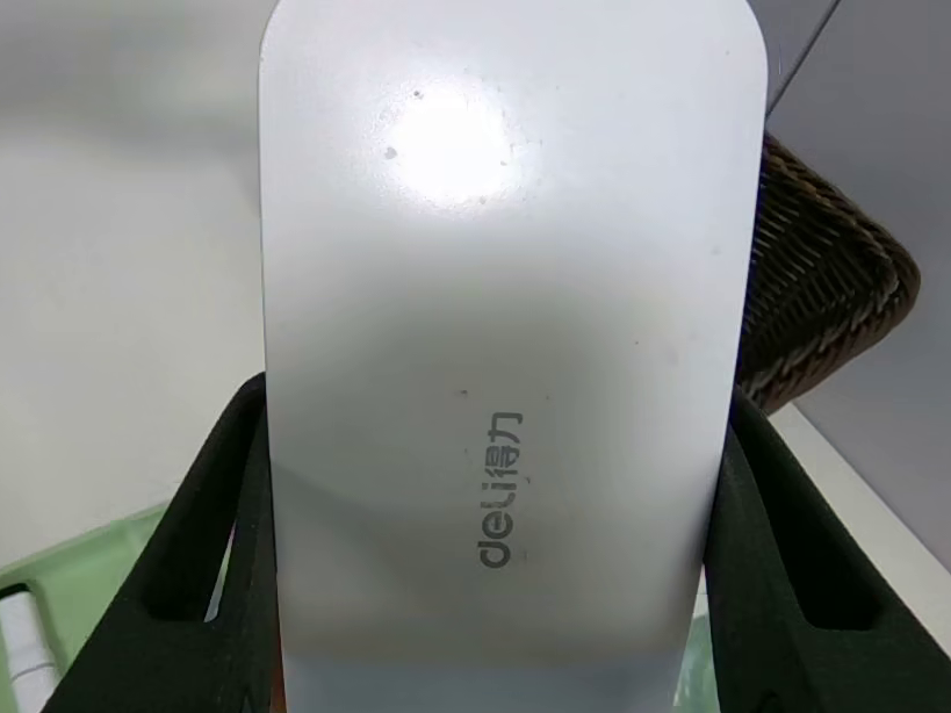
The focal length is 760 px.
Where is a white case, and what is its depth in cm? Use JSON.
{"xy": [513, 141], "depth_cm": 9.9}
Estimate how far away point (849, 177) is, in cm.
36.1
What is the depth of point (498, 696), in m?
0.122
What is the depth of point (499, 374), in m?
0.106
